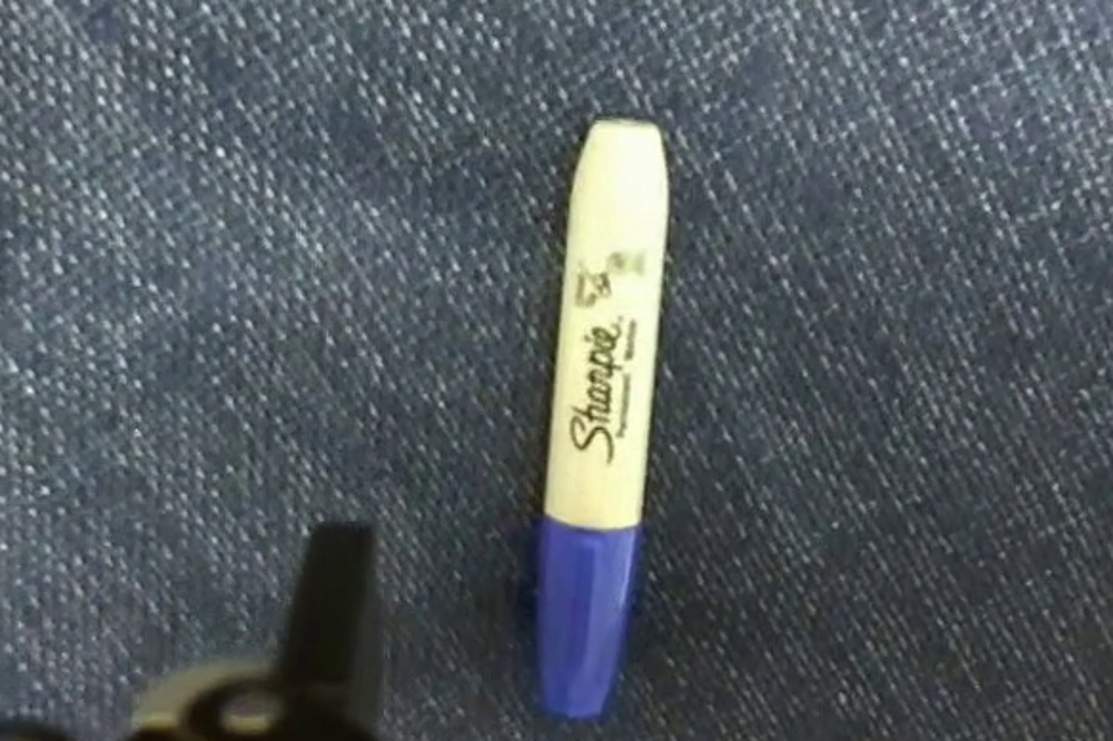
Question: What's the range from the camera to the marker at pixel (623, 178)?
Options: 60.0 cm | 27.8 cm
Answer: 27.8 cm

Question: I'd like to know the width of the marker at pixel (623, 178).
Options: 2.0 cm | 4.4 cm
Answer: 2.0 cm

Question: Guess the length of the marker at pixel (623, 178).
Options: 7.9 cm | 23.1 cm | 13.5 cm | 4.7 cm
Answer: 13.5 cm

